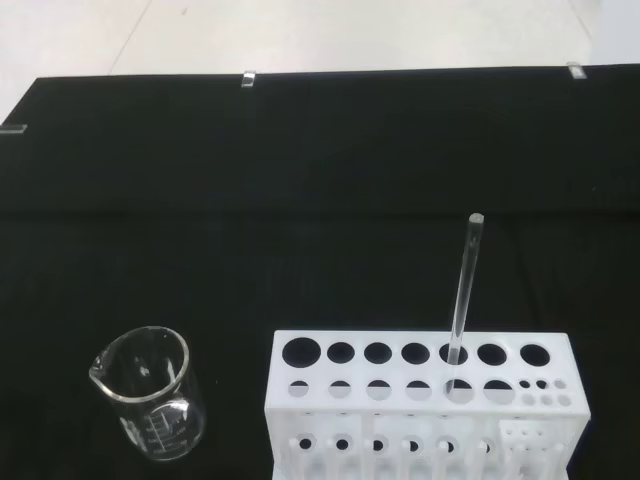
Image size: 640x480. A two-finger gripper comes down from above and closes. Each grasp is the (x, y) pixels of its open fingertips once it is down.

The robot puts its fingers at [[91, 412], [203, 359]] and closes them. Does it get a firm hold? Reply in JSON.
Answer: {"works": true}

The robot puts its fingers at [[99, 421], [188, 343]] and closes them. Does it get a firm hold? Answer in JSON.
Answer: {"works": true}

